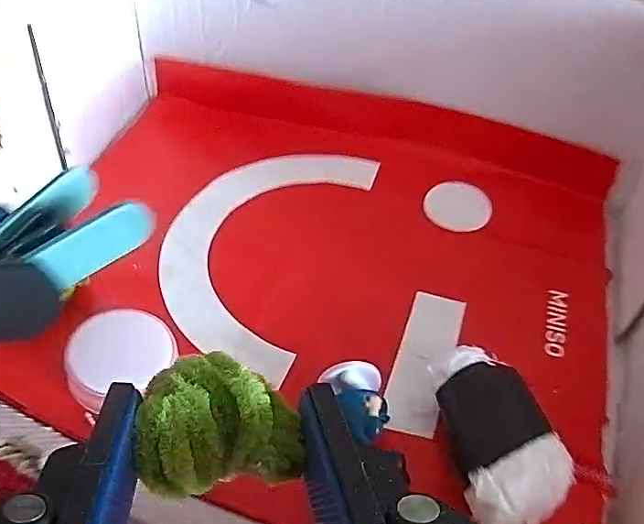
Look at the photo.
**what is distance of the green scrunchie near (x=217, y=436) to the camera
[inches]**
Maybe 4.1 in.

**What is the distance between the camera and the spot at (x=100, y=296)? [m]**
The camera is 0.213 m from the spot at (x=100, y=296).

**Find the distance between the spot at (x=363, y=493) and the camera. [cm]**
Roughly 8.4 cm from the viewpoint.

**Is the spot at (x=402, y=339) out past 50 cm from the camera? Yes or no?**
no

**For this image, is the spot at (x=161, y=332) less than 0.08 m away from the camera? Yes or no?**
no

